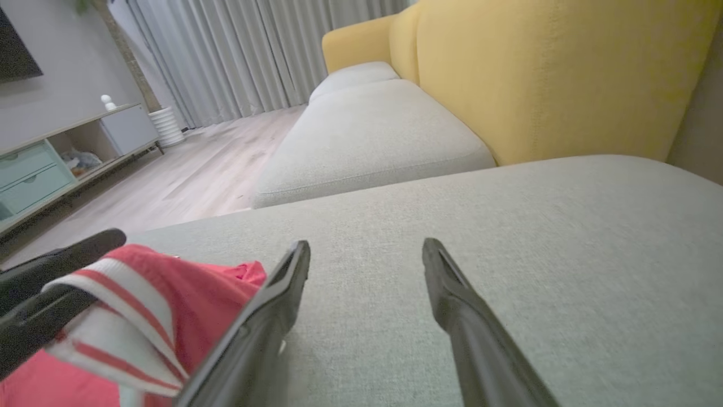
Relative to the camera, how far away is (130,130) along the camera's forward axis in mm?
2392

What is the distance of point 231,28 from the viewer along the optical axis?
310.7 cm

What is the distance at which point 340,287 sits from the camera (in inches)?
10.41

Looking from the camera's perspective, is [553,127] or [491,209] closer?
[491,209]

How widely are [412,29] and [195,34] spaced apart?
3016mm

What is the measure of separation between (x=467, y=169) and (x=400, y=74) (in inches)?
62.41

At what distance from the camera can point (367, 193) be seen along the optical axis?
0.430m

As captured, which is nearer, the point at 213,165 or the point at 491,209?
the point at 491,209

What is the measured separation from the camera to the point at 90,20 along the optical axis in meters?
2.450

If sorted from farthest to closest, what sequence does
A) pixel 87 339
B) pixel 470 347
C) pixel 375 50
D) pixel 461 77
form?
1. pixel 375 50
2. pixel 461 77
3. pixel 87 339
4. pixel 470 347

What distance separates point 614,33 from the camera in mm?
395

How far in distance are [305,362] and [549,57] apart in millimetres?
564

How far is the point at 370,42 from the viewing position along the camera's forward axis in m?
2.497

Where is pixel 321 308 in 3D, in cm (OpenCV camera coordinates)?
(-3.6, 7.3, 24.9)

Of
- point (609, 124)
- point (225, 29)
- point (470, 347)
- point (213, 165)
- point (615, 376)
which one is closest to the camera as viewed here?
point (470, 347)

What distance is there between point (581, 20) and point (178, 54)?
13.694 feet

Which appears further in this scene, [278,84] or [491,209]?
[278,84]

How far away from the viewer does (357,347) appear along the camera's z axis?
21.4cm

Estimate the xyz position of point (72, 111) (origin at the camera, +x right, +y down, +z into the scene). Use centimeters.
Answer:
(-246.1, -98.5, 223.9)

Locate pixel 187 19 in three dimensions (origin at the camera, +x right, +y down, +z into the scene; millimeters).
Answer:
(-1968, -2343, 3038)

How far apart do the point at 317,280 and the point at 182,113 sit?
4329 mm

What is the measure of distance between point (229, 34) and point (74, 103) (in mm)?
1725

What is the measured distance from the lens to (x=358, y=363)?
0.205m
